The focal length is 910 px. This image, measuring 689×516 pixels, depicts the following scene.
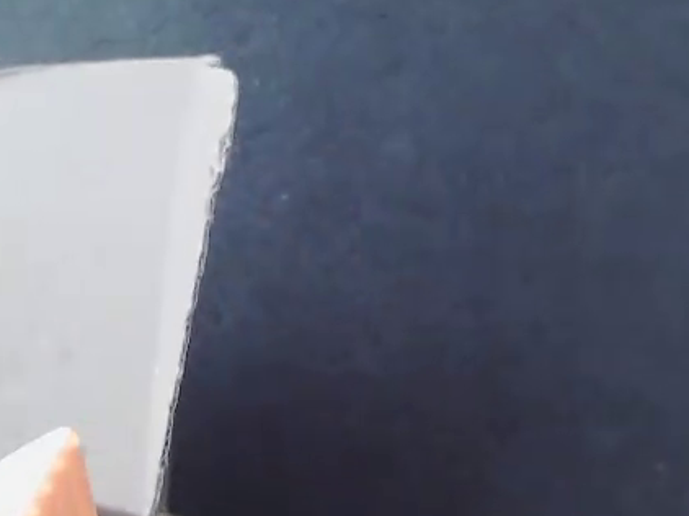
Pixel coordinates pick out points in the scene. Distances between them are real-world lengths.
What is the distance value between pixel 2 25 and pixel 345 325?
280mm

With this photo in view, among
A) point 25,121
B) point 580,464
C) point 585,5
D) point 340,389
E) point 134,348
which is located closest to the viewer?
point 134,348

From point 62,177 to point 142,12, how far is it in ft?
0.683

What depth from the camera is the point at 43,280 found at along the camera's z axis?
9.73 inches

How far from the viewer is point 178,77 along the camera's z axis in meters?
0.250

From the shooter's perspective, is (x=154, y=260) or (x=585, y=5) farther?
(x=585, y=5)

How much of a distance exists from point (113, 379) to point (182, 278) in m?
0.033

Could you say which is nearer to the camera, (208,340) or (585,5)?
(208,340)

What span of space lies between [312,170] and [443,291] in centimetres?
7.8

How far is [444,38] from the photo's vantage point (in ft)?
1.269

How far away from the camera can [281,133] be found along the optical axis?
1.252 ft

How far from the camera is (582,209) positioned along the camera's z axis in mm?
339

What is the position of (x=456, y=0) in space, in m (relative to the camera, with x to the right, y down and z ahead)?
(0.050, -0.119, 0.395)

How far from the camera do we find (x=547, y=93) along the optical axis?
36.5 cm

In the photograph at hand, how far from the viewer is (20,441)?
0.777 ft

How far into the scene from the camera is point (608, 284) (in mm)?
324

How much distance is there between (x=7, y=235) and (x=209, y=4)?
0.694 ft

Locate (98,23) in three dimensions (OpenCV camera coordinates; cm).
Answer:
(-13.0, -12.4, 43.7)

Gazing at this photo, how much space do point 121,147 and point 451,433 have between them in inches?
5.99

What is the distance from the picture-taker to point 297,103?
386mm

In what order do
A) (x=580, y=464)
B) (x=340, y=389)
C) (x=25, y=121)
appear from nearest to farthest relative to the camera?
(x=25, y=121) → (x=580, y=464) → (x=340, y=389)

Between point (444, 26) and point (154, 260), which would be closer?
point (154, 260)

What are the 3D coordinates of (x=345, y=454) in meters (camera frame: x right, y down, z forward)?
(0.000, 0.070, 0.317)
